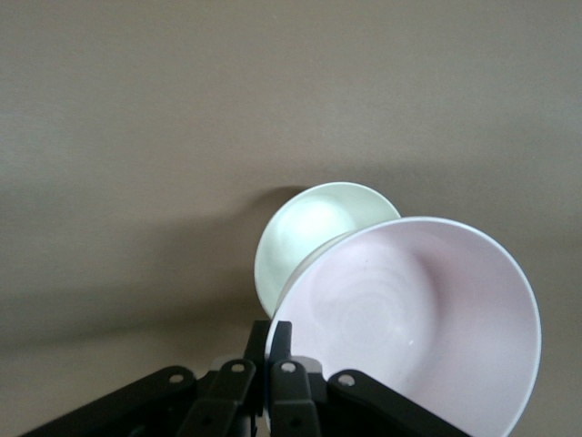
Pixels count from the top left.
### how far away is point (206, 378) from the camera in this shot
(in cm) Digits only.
11.8

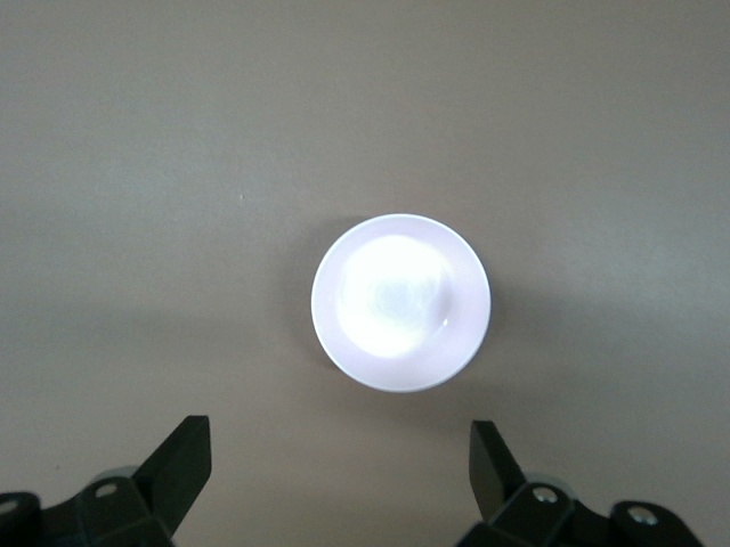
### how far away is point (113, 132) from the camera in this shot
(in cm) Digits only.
32.6

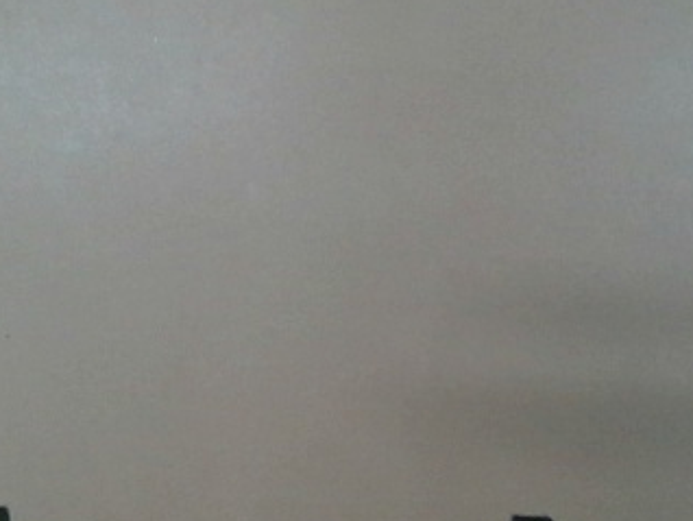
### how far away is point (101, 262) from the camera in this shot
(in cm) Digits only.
64.7

